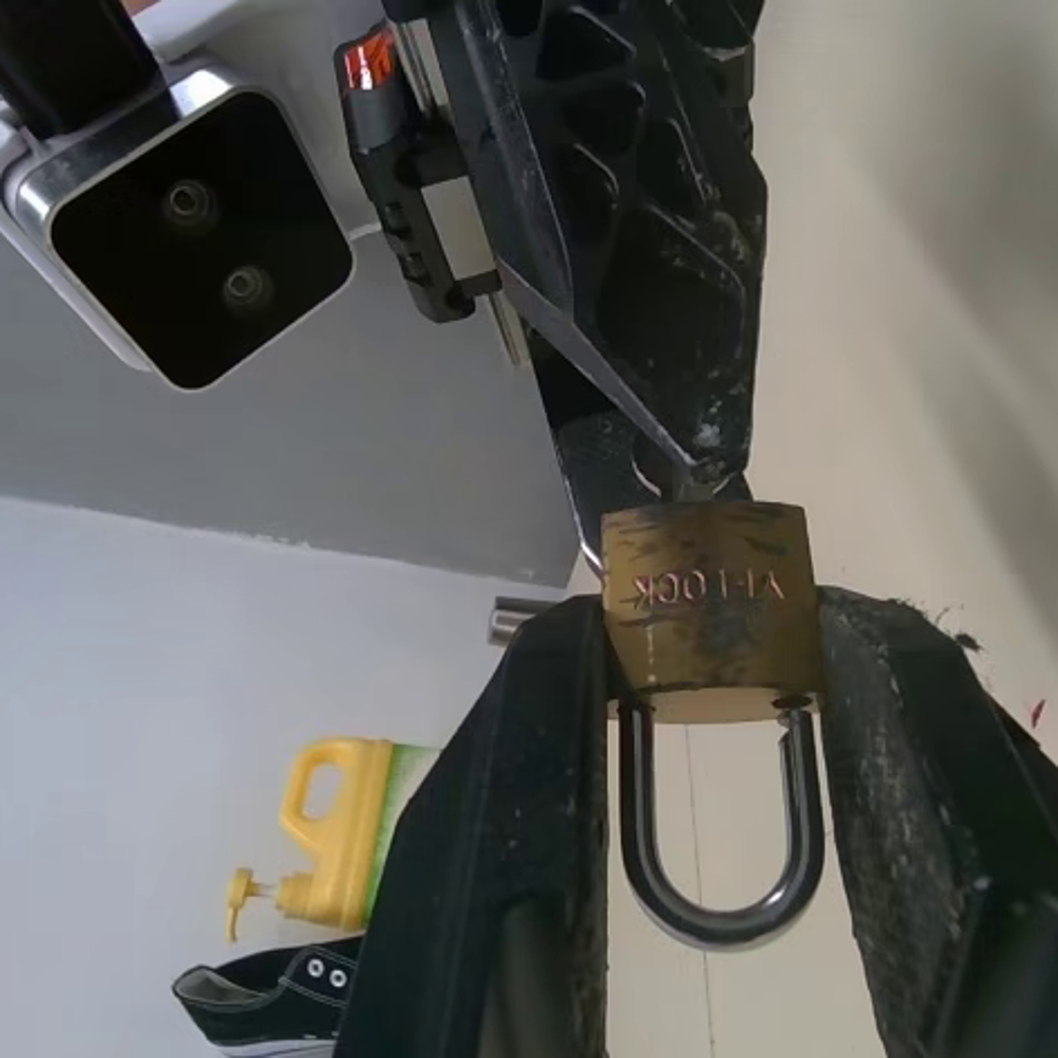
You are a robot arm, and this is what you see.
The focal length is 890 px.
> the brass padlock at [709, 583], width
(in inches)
0.9 inches
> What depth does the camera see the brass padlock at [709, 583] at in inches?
3.6 inches
